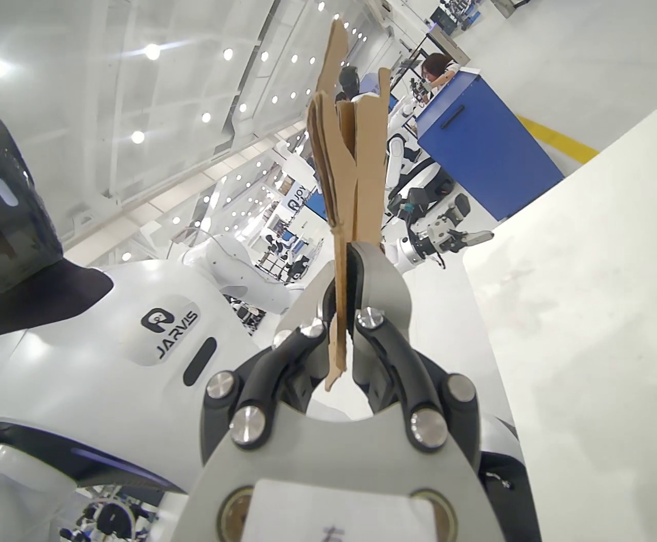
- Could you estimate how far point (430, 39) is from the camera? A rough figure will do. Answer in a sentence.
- It's about 4.24 m away.
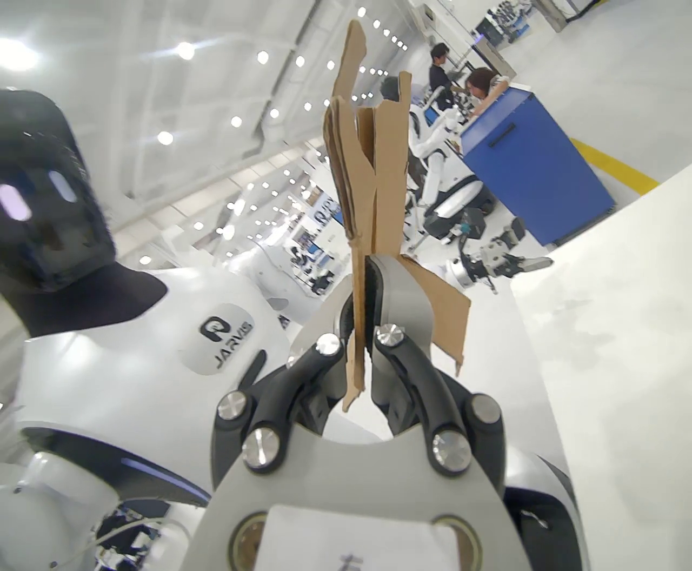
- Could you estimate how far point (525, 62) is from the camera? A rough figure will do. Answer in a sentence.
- It's about 4.52 m away.
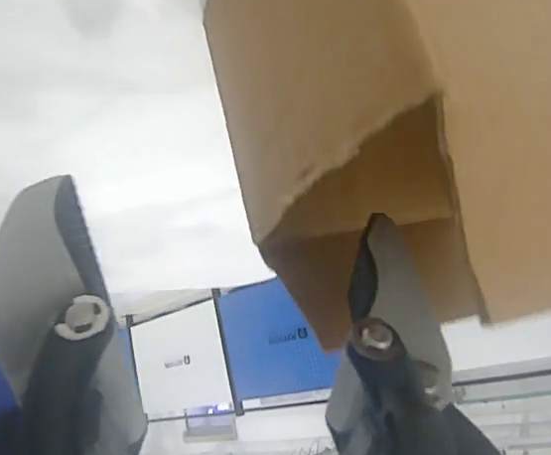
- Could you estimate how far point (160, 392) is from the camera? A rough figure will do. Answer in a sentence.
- It's about 4.59 m away.
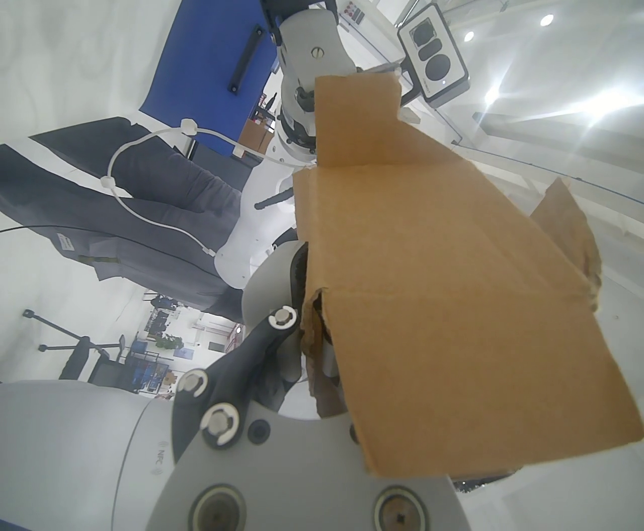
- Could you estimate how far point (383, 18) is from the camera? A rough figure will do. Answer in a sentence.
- It's about 4.53 m away.
